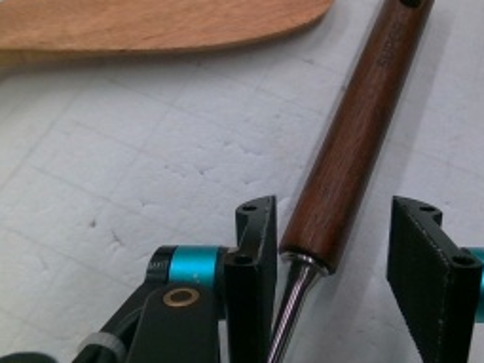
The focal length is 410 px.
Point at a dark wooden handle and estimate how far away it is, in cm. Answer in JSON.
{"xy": [319, 225], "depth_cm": 9.6}
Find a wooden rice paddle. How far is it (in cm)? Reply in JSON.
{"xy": [61, 21], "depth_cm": 13.4}
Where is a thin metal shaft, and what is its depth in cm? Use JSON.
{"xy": [306, 270], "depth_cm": 9.7}
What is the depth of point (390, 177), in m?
0.135
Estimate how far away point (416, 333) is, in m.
0.082
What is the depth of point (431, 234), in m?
0.078
